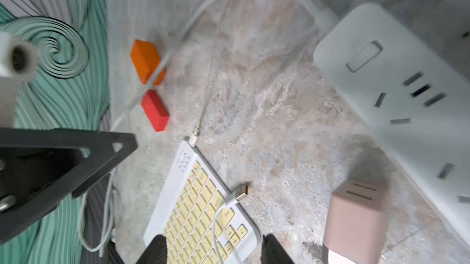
In this image, the power strip at (x=430, y=117) sits on the gripper's right.
On the wrist cam picture, the power strip at (x=430, y=117) is away from where the fingers aim, vertically, by 2.0 inches up.
Measured along the approach axis, the fingertips are short of the power strip at (x=430, y=117) by 1.0 inches.
